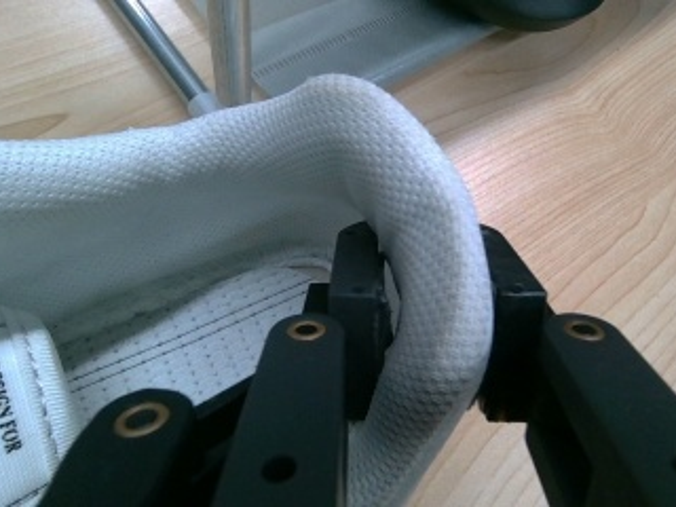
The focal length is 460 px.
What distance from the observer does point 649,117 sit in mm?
218

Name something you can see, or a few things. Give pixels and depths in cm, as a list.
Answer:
- rack leg [229, 47]: 11.6 cm

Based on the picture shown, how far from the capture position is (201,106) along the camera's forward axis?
16.1 centimetres

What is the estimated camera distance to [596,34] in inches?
9.18

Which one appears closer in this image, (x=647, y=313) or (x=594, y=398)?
(x=594, y=398)

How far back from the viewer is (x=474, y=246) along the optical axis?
0.075 m

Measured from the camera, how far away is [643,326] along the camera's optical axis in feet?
0.568

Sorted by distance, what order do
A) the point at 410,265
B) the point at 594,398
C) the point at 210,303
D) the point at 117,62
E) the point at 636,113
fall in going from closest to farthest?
the point at 594,398
the point at 410,265
the point at 210,303
the point at 117,62
the point at 636,113

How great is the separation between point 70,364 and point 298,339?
0.094 metres

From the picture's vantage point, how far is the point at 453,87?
199mm

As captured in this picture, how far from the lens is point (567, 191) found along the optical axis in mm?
191

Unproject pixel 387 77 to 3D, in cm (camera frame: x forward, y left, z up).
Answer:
(18.4, -2.0, 7.1)

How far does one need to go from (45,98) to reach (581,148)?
0.703 feet

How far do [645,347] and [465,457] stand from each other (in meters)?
0.088

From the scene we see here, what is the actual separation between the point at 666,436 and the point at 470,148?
15.4cm

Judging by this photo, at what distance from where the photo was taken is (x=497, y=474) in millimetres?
143

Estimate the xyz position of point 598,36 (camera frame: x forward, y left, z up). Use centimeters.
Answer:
(23.3, -13.9, 11.5)

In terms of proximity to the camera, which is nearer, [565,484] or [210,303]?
[565,484]
